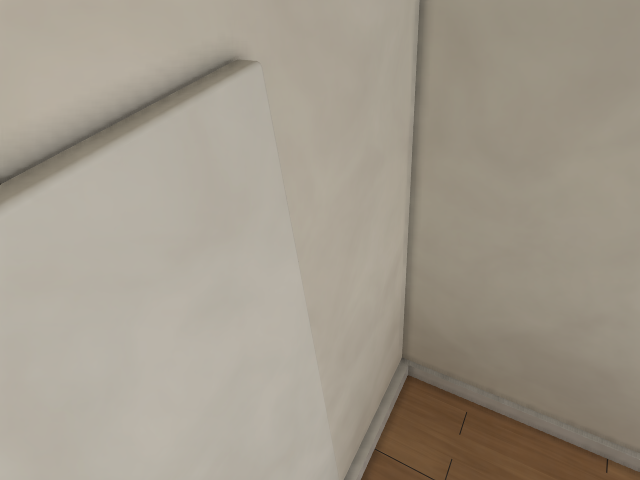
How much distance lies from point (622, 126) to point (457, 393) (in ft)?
5.204

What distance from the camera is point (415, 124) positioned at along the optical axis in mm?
1411

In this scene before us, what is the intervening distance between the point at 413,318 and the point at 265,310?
143.2 cm

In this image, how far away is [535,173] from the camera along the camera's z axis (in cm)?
130.6

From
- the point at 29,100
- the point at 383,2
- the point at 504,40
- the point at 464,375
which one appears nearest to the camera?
the point at 29,100

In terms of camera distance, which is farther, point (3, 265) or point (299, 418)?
point (299, 418)

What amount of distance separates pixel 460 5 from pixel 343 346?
1.078 m

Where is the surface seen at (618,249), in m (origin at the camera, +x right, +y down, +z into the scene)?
(0.959, 0.031, 1.322)

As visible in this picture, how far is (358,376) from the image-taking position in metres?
1.643

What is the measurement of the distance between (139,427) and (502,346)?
5.583 ft

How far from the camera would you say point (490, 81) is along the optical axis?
3.961 ft

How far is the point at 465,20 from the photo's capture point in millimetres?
1144

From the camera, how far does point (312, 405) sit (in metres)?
1.129

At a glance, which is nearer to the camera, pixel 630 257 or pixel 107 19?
pixel 107 19

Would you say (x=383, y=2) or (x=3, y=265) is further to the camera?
(x=383, y=2)

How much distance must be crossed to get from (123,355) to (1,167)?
249mm

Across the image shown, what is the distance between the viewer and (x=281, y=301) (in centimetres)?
82.1

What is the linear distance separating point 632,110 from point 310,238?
911 millimetres

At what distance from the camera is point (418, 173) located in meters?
1.526

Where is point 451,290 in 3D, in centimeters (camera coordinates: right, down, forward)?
(57.9, 22.2, 180.9)

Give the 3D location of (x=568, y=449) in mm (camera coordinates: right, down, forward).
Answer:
(1192, 1005, 1973)

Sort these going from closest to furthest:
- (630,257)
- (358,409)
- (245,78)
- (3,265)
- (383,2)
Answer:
(3,265)
(245,78)
(383,2)
(630,257)
(358,409)

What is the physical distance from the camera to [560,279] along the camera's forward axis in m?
1.497
